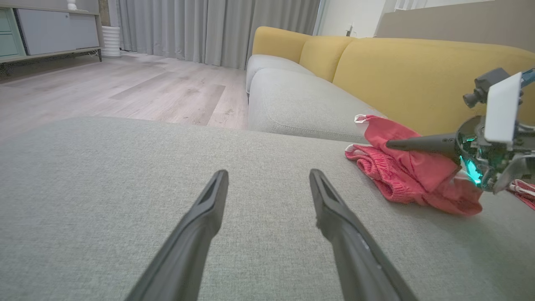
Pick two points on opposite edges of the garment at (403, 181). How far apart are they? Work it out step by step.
Real size ~ 7.5 cm
Endpoints: (389, 200), (426, 153)
Size in the image = sqrt((426 - 389)**2 + (200 - 153)**2) = 60 px
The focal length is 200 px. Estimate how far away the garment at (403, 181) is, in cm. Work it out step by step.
Distance from the camera = focal length * real size / size in the image = 200 * 7.5 / 60 = 25.0 cm
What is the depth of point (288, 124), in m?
0.604
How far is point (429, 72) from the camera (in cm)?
74.0
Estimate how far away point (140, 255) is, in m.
0.159
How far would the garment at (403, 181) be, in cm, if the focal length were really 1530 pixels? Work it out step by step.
Distance from the camera = focal length * real size / size in the image = 1530 * 7.5 / 60 = 191.2 cm
